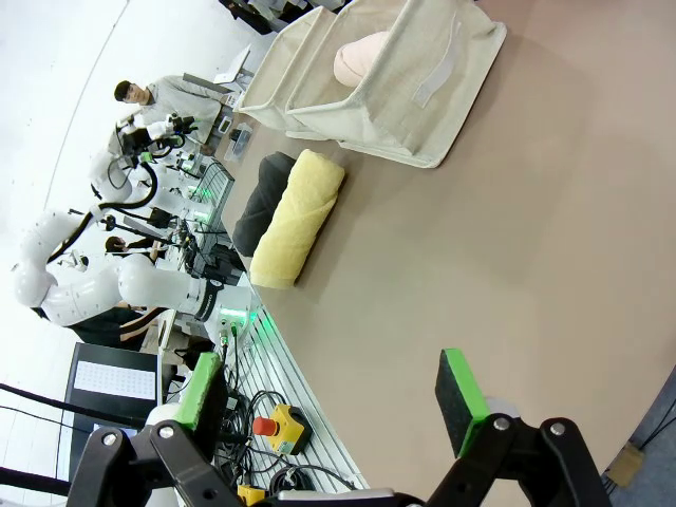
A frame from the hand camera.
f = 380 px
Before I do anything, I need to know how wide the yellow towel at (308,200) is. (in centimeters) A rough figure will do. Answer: 7cm
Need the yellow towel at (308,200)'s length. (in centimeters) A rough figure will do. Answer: 21cm
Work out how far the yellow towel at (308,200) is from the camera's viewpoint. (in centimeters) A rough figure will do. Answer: 55cm
